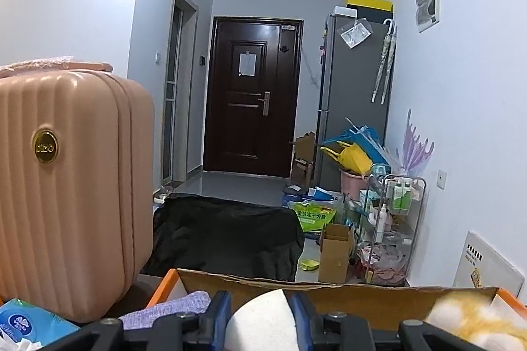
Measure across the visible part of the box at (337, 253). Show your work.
Actual size ≈ 17.9 cm
Endpoints: (320, 252), (351, 255)
Apparent size = √((351 − 320)² + (255 − 252)²) = 31 px
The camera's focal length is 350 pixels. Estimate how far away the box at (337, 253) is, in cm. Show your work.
Depth = focal length × actual size ÷ apparent size = 350 × 17.9 ÷ 31 = 202.1 cm
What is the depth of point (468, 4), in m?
1.18
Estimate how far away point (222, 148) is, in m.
4.62
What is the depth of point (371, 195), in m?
2.04
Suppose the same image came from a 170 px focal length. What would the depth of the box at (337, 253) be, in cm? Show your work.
Depth = focal length × actual size ÷ apparent size = 170 × 17.9 ÷ 31 = 98.2 cm
